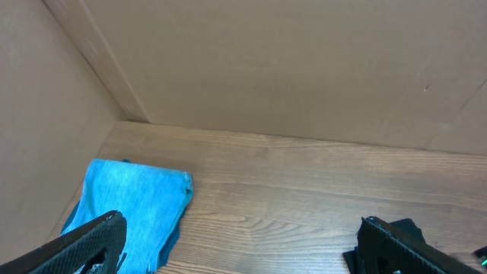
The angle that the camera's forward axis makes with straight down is 36°.
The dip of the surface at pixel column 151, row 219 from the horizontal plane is 10°.
